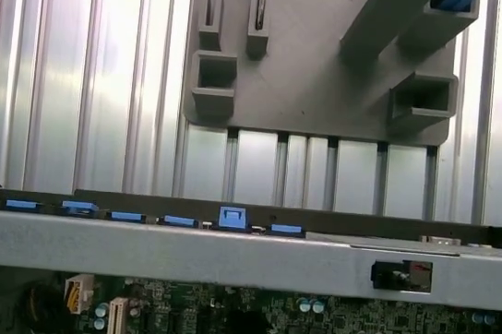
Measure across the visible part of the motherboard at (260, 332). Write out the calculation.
Physical span ≈ 30.5 cm
Edges: (74, 332), (493, 333)
Span in pixels = √((493 − 74)² + (333 − 332)²) = 419 px
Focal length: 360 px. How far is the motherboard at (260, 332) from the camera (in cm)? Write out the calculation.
Depth = focal length × physical span / span in pixels = 360 × 30.5 / 419 = 26.2 cm
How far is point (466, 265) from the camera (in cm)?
11.6
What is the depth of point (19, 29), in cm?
28.8
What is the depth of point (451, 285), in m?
0.116
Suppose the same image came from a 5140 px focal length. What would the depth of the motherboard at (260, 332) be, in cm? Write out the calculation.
Depth = focal length × physical span / span in pixels = 5140 × 30.5 / 419 = 374.2 cm
